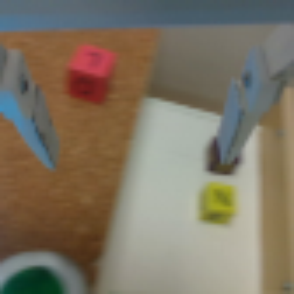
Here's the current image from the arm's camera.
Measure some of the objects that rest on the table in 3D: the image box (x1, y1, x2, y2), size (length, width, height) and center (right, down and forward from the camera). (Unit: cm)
1. red cube: [66, 46, 116, 102], [3.7, 3.5, 3.8], [-5.2, -6.8, 35.1] cm

